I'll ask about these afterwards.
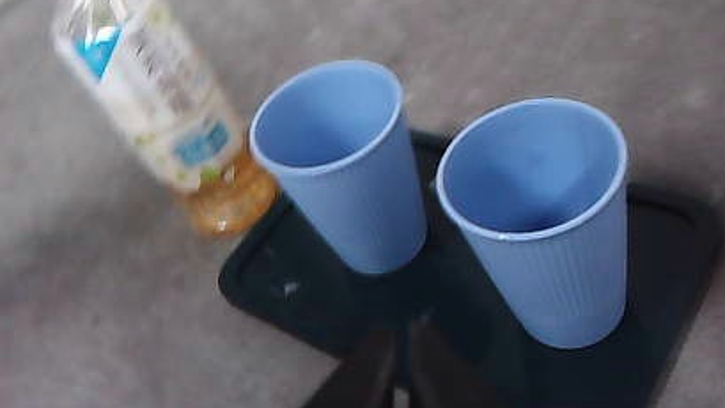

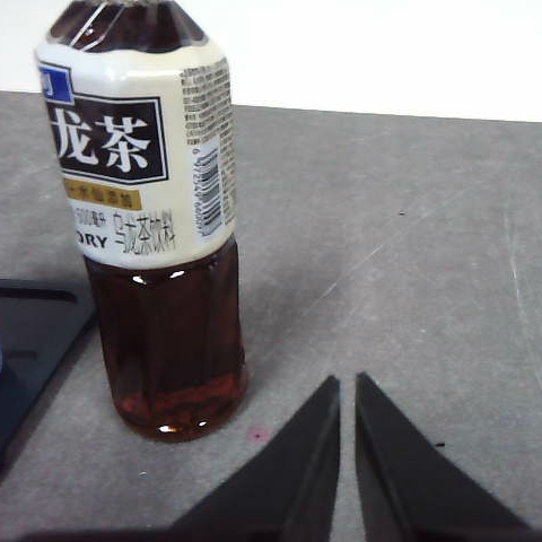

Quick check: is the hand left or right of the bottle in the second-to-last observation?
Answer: Right
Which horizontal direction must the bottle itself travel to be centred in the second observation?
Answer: Right
